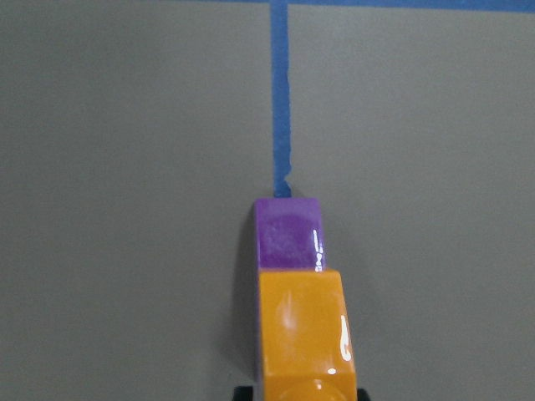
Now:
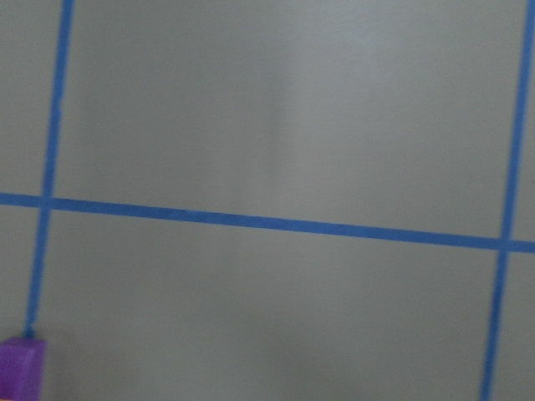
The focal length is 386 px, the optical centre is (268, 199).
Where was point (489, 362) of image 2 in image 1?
out of view
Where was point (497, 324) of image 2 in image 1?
out of view
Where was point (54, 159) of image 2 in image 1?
out of view
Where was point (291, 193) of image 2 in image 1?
out of view
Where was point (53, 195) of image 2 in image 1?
out of view
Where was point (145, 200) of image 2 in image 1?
out of view
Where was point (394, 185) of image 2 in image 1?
out of view
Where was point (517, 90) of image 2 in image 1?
out of view
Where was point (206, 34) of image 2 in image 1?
out of view
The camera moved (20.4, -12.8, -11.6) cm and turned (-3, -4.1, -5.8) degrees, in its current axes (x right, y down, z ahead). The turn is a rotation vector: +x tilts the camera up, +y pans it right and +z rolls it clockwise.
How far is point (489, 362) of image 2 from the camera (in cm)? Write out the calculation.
Match in image 1: out of view, so can't triangulate
Depth ≈ 33.0 cm
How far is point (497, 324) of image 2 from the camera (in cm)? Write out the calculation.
Match in image 1: out of view, so can't triangulate
Depth ≈ 33.1 cm
